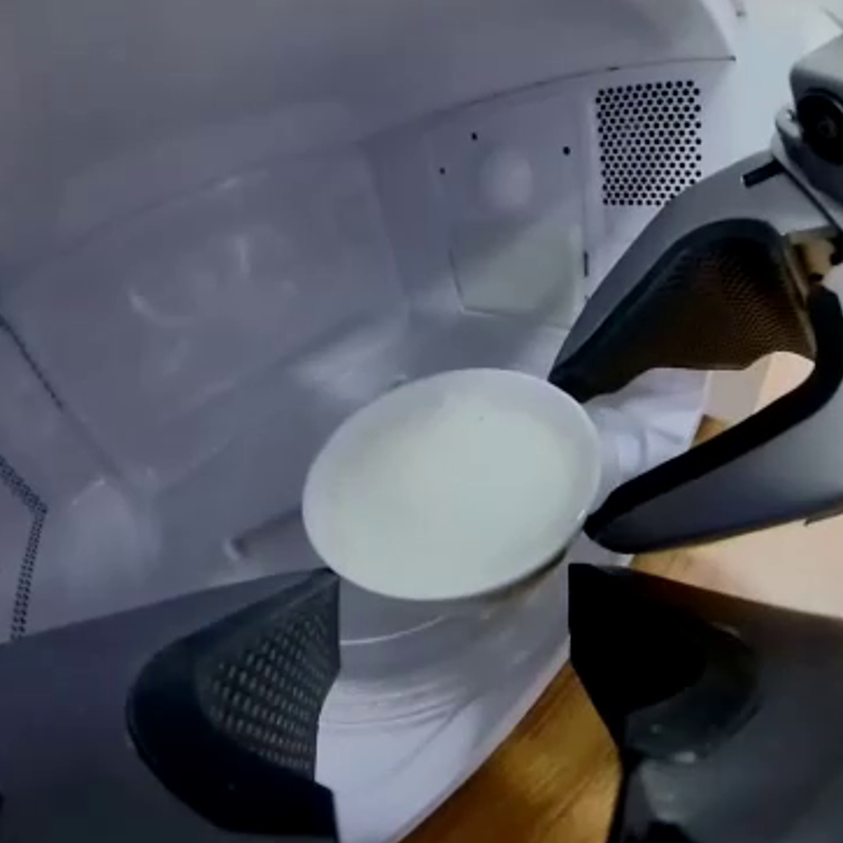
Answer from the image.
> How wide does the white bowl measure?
9.1 cm
